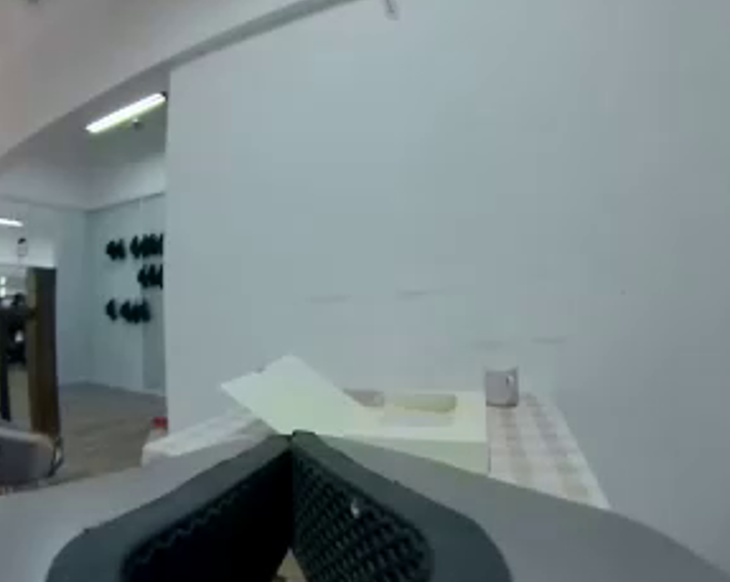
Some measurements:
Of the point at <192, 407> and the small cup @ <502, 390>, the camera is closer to the small cup @ <502, 390>.
